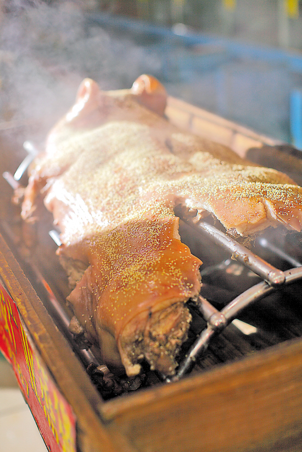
point 160,283 to the metal rod @ 240,252 dist (millimeters) ... 150
the metal rod @ 240,252 distance from lens (millimeters) ... 940
point 229,209 z distance from camera (millimeters) ... 974
